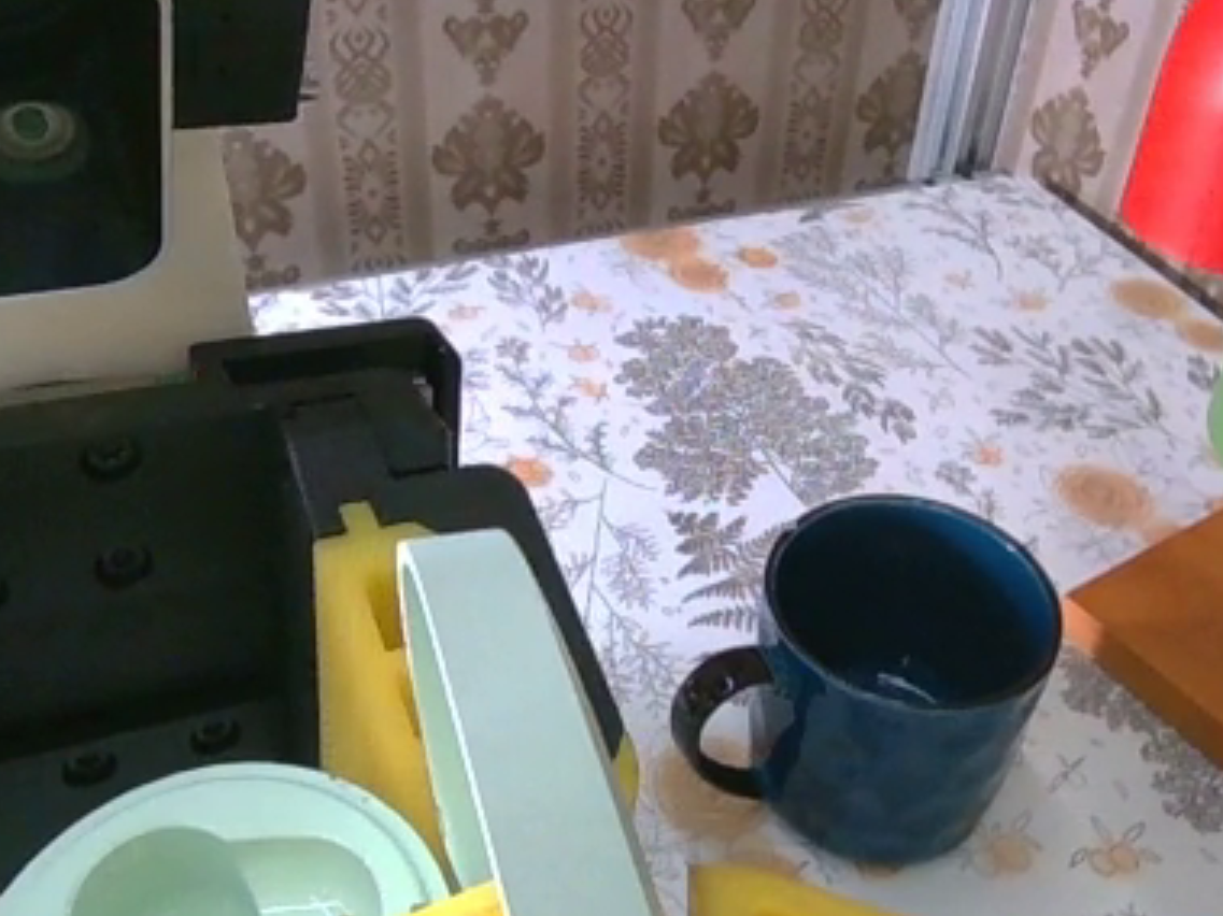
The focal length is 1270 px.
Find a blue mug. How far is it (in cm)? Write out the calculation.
Location: (911, 633)
Endpoints: (789, 825), (969, 515)
Size in the image = √((969 − 789)² + (825 − 515)²) = 358 px
Real size ≈ 11.4 cm
Distance = focal length × real size / size in the image = 1270 × 11.4 / 358 = 40.4 cm
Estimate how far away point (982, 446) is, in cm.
57.6
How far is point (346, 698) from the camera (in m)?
0.127
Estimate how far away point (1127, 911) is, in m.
0.392
